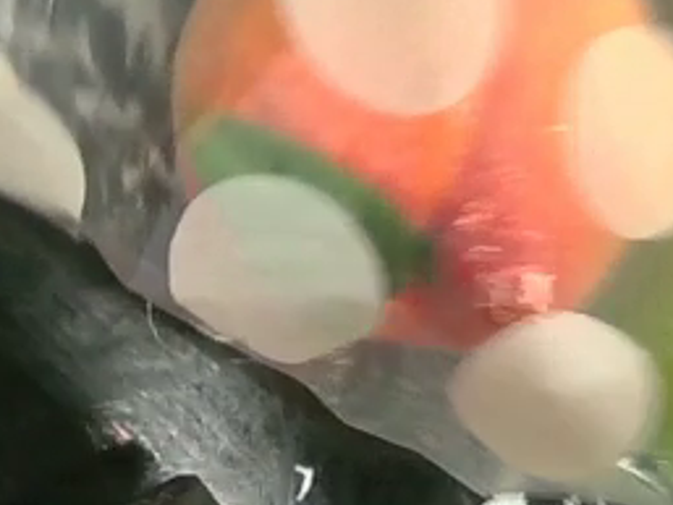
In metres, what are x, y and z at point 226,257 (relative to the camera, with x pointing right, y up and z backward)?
(-0.013, -0.001, -0.135)

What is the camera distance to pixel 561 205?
13.0 centimetres

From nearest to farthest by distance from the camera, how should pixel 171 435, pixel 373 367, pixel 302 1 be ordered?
pixel 302 1, pixel 373 367, pixel 171 435

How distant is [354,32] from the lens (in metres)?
0.123

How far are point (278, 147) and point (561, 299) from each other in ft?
0.132

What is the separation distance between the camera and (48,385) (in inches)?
7.11

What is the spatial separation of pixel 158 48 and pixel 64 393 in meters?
0.077

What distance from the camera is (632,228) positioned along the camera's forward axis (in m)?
0.132

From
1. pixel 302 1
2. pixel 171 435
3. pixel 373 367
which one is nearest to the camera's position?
pixel 302 1

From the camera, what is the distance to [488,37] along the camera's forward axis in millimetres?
125

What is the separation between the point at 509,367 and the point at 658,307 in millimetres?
22

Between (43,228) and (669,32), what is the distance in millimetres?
107

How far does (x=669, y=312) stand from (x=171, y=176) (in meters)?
0.067

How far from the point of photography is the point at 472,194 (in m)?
0.128

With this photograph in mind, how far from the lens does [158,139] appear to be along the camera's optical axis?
5.15 inches

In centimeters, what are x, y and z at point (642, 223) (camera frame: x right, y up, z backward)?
(4.1, 0.4, -13.3)

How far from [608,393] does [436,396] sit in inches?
0.97

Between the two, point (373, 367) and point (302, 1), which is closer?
point (302, 1)

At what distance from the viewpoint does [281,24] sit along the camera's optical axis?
123mm

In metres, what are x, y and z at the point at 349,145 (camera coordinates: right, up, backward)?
(0.002, 0.013, -0.126)

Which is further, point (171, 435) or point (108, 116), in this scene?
point (171, 435)

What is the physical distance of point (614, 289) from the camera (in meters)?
0.133
